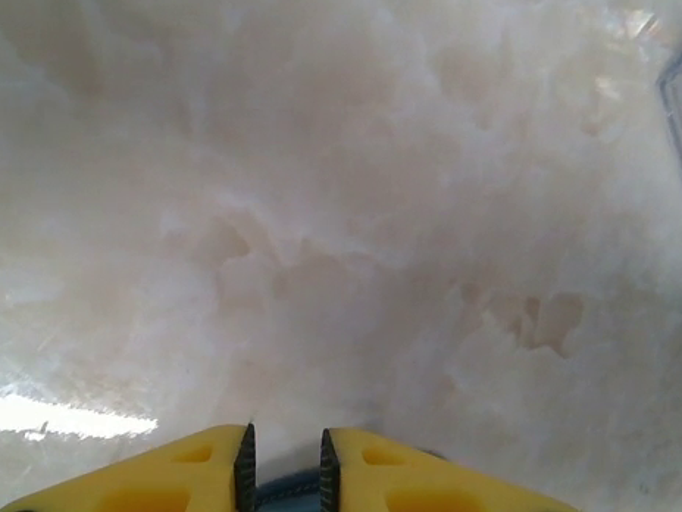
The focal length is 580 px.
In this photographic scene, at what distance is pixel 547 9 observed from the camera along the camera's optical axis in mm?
191

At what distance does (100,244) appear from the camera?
0.133m

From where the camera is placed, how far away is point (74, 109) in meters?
0.121

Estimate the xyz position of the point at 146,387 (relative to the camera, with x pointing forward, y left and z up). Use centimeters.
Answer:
(15.1, 5.2, -3.5)

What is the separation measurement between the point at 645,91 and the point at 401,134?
119 mm

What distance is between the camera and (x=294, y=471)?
19.0 centimetres

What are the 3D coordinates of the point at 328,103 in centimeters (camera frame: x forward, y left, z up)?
(15.6, 0.4, 4.1)

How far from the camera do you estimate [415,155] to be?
0.178m

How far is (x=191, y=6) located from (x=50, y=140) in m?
0.044

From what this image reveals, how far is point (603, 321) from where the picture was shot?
0.868ft

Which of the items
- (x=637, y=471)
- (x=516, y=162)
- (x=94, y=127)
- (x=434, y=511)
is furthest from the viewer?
(x=637, y=471)

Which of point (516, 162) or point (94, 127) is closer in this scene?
point (94, 127)

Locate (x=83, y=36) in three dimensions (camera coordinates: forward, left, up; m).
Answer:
(0.118, 0.055, 0.047)

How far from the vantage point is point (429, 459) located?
3.17 inches

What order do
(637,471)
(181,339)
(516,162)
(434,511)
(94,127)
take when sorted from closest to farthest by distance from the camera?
1. (434,511)
2. (94,127)
3. (181,339)
4. (516,162)
5. (637,471)

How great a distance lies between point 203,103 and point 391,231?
0.073 meters

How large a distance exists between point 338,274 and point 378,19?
73 mm

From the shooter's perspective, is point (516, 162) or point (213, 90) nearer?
point (213, 90)

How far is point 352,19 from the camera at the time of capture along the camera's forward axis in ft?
0.502

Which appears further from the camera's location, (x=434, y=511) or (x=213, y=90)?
(x=213, y=90)

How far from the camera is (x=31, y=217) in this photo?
123 millimetres

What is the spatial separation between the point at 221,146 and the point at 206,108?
1.0 centimetres

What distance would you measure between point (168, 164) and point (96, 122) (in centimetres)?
1.9
